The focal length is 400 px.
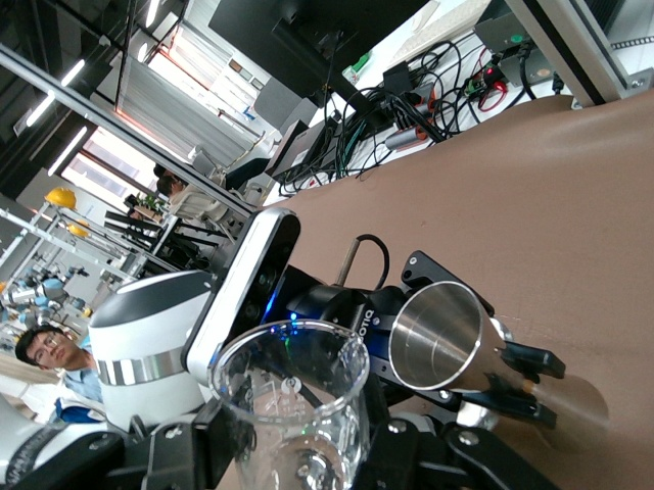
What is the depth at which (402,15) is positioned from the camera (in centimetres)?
79.5

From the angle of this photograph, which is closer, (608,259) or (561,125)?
(608,259)

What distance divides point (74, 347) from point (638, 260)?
2.239 metres

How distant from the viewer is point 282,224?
10.54 inches

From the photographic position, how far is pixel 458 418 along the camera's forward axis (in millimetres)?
201

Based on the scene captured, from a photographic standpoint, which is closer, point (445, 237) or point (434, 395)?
point (434, 395)

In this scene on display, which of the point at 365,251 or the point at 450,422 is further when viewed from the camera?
the point at 365,251

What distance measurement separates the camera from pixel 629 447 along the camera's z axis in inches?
10.84

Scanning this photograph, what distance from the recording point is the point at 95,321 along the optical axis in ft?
0.925

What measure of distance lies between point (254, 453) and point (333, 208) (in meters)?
0.802

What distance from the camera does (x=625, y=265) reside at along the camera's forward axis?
13.42 inches

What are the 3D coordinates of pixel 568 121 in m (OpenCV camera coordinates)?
(0.289, -0.151, 0.474)

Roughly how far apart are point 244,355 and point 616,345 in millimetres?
313

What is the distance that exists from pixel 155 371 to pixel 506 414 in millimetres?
217

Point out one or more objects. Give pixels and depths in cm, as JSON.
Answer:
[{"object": "cup", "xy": [294, 392], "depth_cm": 16.0}]

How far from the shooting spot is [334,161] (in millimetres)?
1031

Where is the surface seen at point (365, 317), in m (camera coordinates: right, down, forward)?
(0.024, 0.048, 0.268)

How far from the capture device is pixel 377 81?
1.224 metres
